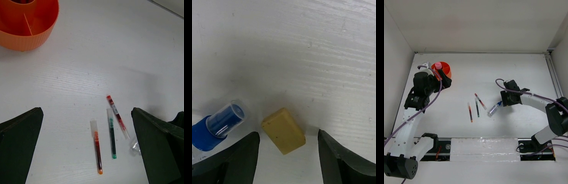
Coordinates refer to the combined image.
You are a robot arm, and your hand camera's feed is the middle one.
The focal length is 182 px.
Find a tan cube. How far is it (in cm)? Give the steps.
Location: (283, 130)
Opposite edges: (271, 114), (296, 148)
Apparent span = sqrt((296 - 271)^2 + (148 - 114)^2) = 42 px
Actual span ≈ 3.4 cm
Depth = focal length * actual span / apparent span = 182 * 3.4 / 42 = 14.7 cm
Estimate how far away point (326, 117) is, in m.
0.15
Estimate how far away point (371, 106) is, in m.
0.14
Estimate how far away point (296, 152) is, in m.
0.16
